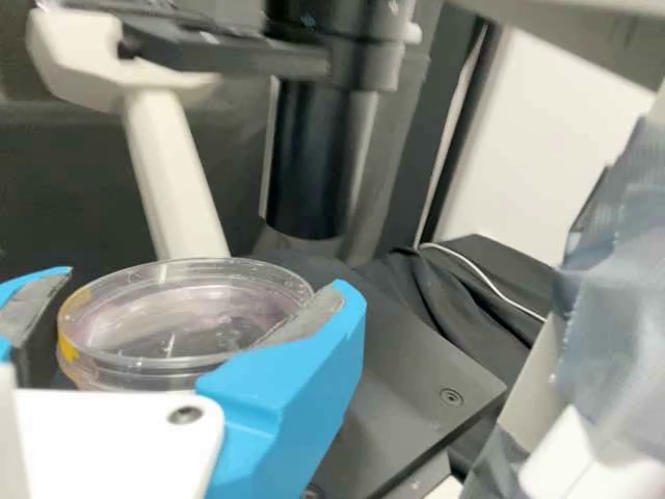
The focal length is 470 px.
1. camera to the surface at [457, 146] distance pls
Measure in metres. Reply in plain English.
The surface at [457, 146] appears at a camera distance of 0.951 metres.
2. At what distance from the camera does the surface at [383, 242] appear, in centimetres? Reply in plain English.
In this image, the depth of the surface at [383, 242] is roughly 99.0 centimetres.
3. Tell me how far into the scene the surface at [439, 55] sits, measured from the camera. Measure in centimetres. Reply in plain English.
The surface at [439, 55] has a depth from the camera of 80.5 centimetres.
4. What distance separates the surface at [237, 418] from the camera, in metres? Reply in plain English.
From where the picture was taken, the surface at [237, 418] is about 0.070 metres away.
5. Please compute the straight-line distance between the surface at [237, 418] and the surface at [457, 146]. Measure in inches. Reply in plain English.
Straight-line distance, the surface at [237, 418] to the surface at [457, 146]: 37.4 inches.
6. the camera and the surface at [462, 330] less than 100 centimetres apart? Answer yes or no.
yes
